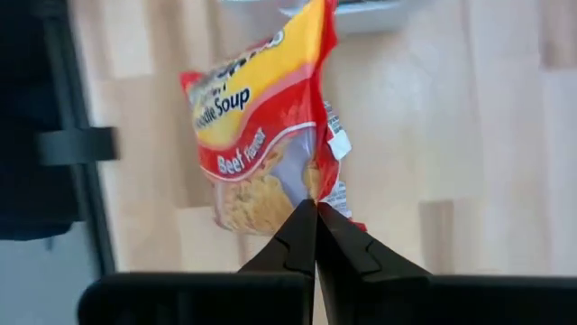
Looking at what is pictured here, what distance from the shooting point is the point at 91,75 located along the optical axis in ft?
0.711

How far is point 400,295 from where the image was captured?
0.042m

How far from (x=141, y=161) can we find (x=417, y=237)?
0.213 meters

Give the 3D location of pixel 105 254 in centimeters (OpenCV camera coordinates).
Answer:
(-14.4, 7.2, 22.9)

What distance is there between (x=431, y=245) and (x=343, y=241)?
0.171 meters

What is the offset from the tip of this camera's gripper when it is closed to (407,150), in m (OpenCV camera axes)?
(0.073, -0.028, 0.098)

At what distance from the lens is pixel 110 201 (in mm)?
224

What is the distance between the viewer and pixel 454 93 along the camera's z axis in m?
0.201

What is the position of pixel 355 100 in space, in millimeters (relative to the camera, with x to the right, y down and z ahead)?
(47, -44, 206)

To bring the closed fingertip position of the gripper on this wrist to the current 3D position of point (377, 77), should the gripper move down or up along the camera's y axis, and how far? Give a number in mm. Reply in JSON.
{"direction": "up", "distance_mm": 78}

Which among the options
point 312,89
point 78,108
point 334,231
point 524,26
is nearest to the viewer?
point 334,231

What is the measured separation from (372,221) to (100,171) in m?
0.209

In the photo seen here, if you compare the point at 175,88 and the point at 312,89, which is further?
the point at 175,88

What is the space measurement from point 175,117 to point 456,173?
0.678 ft

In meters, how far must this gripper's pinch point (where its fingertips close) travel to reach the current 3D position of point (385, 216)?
0.120

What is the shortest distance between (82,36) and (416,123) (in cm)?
25.1

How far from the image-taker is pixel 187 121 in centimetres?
21.5

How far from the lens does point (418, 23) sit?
0.199m

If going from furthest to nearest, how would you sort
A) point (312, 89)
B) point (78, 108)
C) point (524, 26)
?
1. point (78, 108)
2. point (524, 26)
3. point (312, 89)

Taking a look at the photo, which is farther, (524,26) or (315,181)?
(524,26)

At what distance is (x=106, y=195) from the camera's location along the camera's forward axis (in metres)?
0.224

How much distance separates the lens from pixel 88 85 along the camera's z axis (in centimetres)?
21.7

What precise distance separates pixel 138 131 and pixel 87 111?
0.140 ft

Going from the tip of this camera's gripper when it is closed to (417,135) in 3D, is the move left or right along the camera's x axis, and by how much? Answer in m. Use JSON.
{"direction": "right", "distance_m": 0.080}

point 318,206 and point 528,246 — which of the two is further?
point 528,246

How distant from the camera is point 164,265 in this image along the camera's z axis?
22.6cm

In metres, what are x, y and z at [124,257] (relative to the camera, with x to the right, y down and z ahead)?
(-0.129, 0.074, 0.228)
